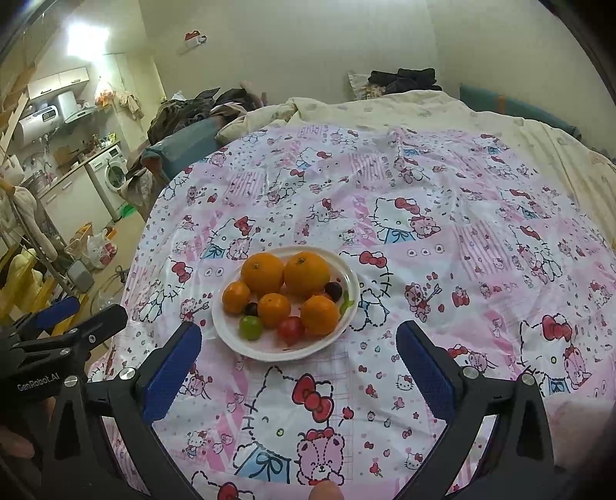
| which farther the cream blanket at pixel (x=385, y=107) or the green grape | The cream blanket. |
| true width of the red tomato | 3.2 cm. |
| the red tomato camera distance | 26.5 cm. |
